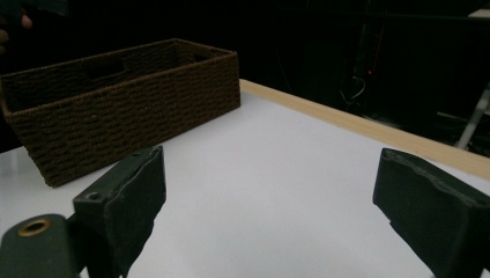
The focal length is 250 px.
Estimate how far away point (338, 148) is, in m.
0.42
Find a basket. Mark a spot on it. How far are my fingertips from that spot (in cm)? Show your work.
Where the fingertips would meet: at (264, 153), depth ≈ 11.2 cm
Basket: at (126, 109), depth ≈ 40.2 cm
Ahead = object depth − fingertip depth = 40.2 − 11.2 = 29.0 cm
Right of the fingertips ≈ -19.8 cm
Down from the fingertips ≈ -5.4 cm
Total distance = √(ahead² + right² + down²) = √(29.0² + (-19.8)² + (-5.4)²) = 35.5 cm
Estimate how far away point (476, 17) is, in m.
0.79
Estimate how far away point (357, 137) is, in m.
0.44
